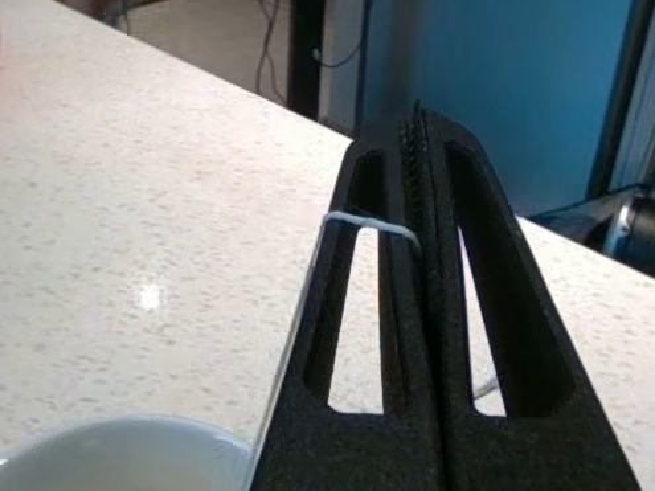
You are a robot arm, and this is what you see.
Q1. What depth does the camera see pixel (555, 85) at in centimetres? A rough figure will do.
A1. Looks like 160 centimeters.

Q2. Tell me the distance from the viewpoint to pixel (90, 223). Report lengths in centimetres. A rough figure will do.
A2. 48 centimeters.

Q3. Would pixel (139, 373) be farther from the viewpoint than pixel (287, 159)? Reply YES or NO.
A3. NO

Q4. Pixel (70, 110) — depth in centimetres? A rough figure will do.
A4. Approximately 58 centimeters.

Q5. If you measured straight from pixel (90, 223) to pixel (196, 163) with a ruler, what would you get in centimetres? A rough figure will do.
A5. The distance is about 8 centimeters.

